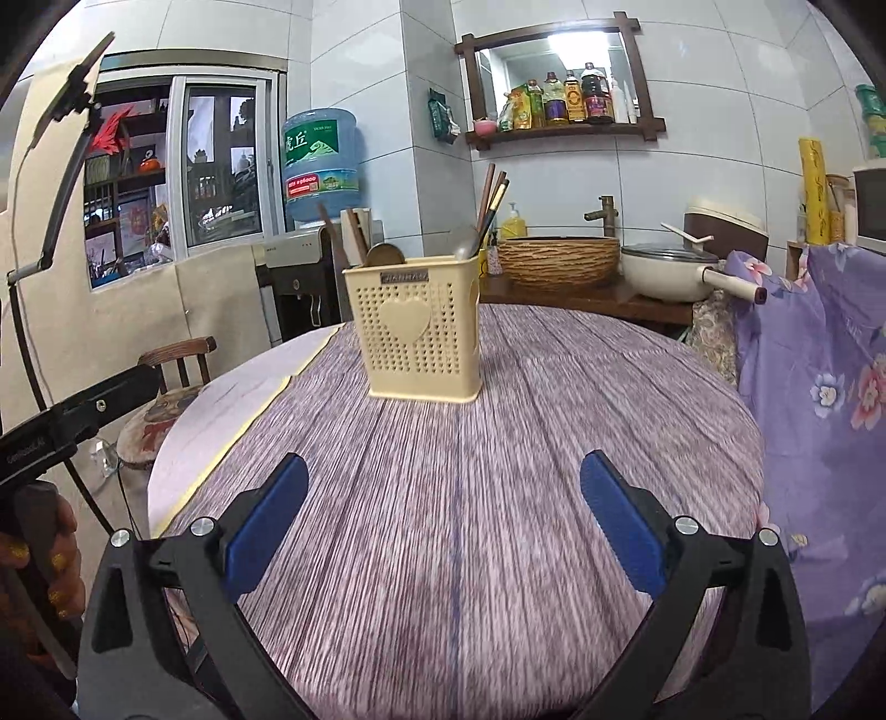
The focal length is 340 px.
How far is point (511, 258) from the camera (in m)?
0.91
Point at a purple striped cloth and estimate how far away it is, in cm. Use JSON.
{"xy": [447, 576], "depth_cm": 17.3}
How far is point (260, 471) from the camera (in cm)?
27.4
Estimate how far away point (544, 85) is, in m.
0.91
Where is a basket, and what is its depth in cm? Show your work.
Pixel: (416, 318)
Edge pixels: (357, 331), (478, 328)
Size in pixels = √((478 − 357)² + (331 − 328)²) = 121 px
True size ≈ 13.5 cm
Distance = focal length × true size ÷ size in pixels = 340 × 13.5 ÷ 121 = 37.9 cm
